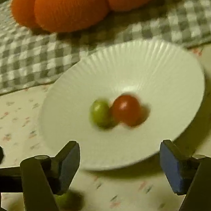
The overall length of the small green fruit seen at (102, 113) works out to four centimetres.
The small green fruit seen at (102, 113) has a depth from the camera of thirty centimetres.
